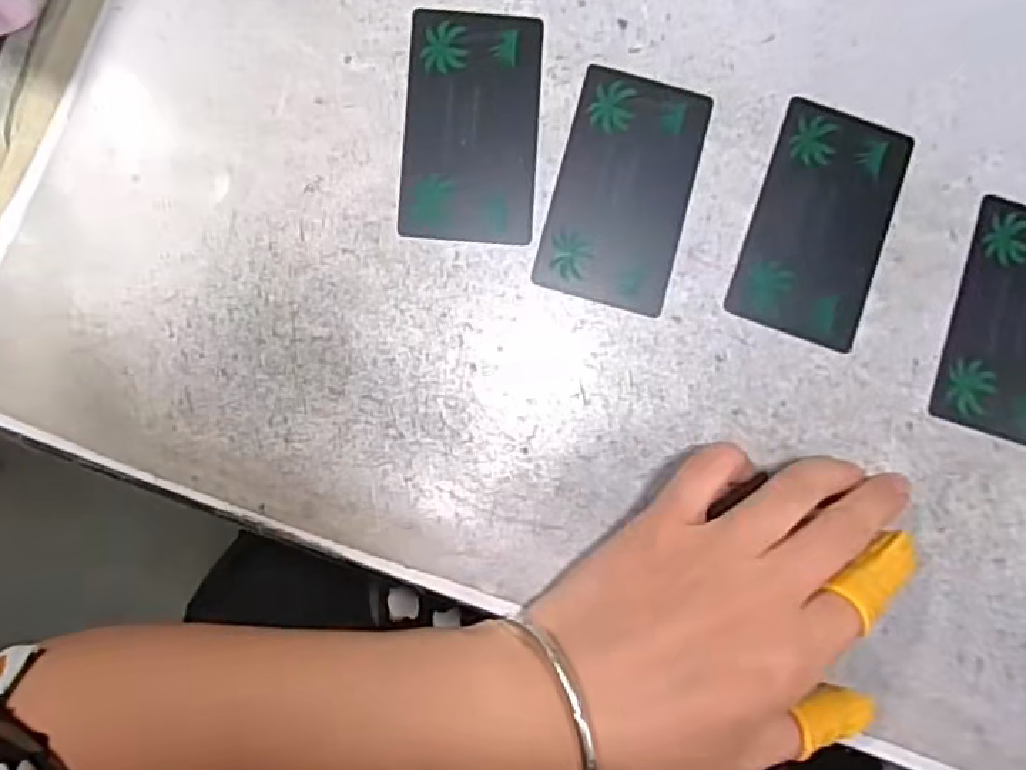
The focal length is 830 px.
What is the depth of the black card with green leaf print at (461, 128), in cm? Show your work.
Edge pixels: (479, 13), (463, 242)
Actual size ≈ 8.5 cm
Apparent size = √((479 − 463)² + (242 − 13)²) = 230 px
Depth = focal length × actual size ÷ apparent size = 830 × 8.5 ÷ 230 = 30.7 cm
